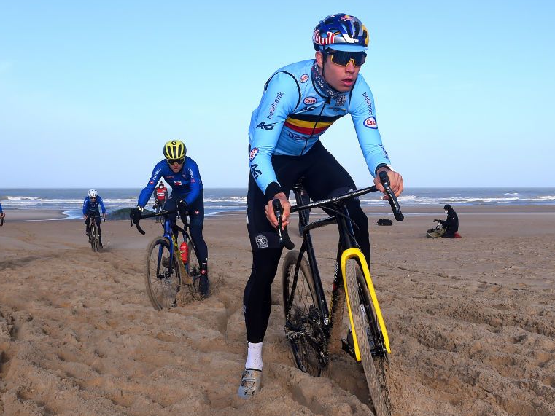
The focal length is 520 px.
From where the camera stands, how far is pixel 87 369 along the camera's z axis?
3.97m

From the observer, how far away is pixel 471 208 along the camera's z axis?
38.4 metres

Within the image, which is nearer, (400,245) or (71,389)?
(71,389)

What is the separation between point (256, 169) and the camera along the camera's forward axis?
324cm

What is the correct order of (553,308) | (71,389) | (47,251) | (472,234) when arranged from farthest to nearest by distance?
(472,234) > (47,251) > (553,308) > (71,389)

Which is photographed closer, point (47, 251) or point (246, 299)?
point (246, 299)

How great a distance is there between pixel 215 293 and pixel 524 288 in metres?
4.20

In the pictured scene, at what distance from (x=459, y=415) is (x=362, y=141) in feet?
5.80

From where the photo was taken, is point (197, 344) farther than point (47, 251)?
No

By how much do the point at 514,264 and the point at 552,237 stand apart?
5855 mm

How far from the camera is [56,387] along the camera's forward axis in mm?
3557

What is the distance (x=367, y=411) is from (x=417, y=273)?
20.0 ft

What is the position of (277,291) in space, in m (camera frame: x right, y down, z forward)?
(0.00, 1.14, 7.05)

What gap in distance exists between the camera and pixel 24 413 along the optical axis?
10.4ft

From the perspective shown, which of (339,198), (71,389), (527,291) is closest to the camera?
(339,198)

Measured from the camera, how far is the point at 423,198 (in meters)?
64.5

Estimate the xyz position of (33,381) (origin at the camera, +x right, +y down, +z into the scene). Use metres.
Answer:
(-1.77, 1.26, 3.68)

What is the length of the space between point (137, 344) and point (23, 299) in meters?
2.74

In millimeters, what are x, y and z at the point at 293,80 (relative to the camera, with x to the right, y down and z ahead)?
(102, -819, 3334)

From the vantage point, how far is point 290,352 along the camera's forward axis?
4.28 m

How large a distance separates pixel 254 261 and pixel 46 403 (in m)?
1.68

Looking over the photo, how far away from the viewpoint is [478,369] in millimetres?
3598

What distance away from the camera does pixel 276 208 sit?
284 centimetres
